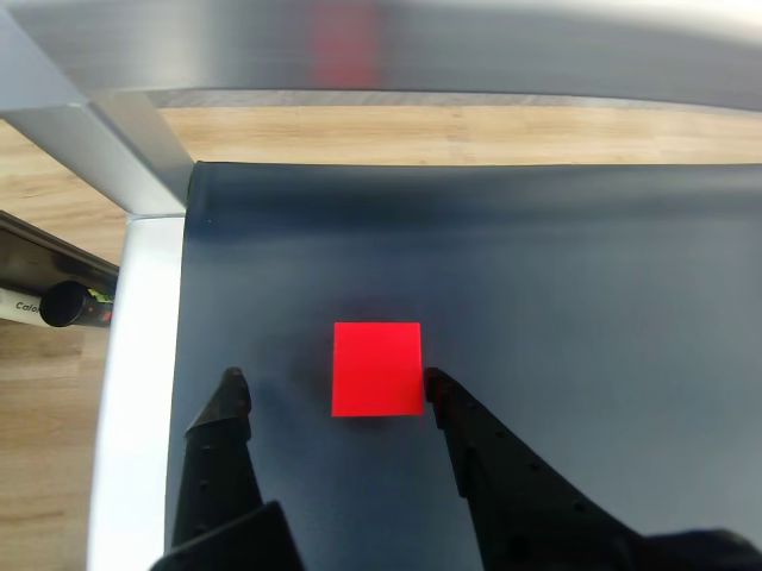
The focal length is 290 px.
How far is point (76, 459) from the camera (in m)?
0.737
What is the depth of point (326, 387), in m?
0.122
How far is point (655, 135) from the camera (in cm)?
120.6
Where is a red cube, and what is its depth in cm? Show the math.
Location: (376, 356)
Edge pixels: (378, 322), (378, 415)
Apparent span = 415 - 322 = 93 px
Actual span ≈ 3.0 cm
Distance from the camera = focal length · actual span / apparent span = 290 · 3.0 / 93 = 9.4 cm
